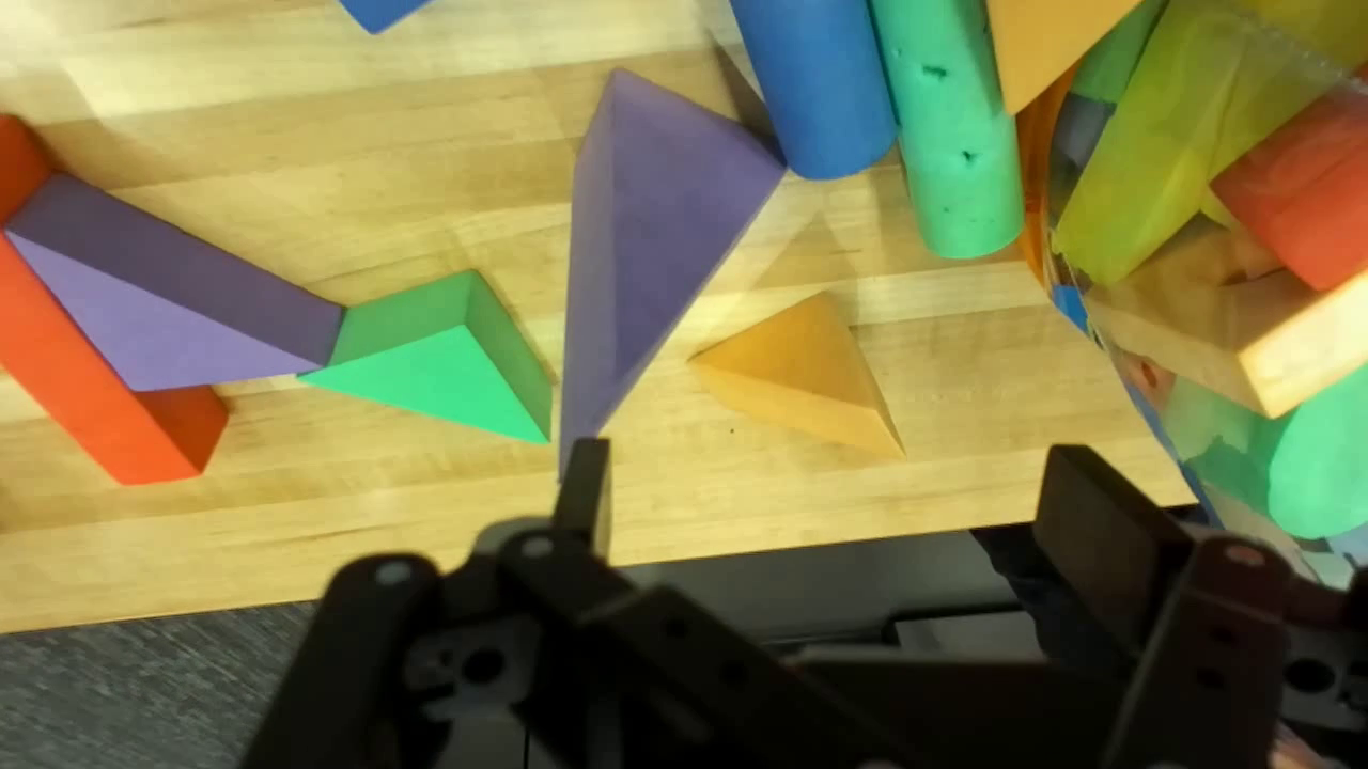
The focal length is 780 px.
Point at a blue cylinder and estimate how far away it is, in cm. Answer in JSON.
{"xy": [809, 35], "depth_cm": 22.6}
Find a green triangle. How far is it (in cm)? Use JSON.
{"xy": [434, 356], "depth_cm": 29.6}
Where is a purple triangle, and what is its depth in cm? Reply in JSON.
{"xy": [187, 316], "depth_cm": 27.5}
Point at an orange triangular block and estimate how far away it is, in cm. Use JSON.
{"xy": [786, 372], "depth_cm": 31.9}
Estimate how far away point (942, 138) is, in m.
0.255
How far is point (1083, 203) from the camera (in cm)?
27.1
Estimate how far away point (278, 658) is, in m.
2.394
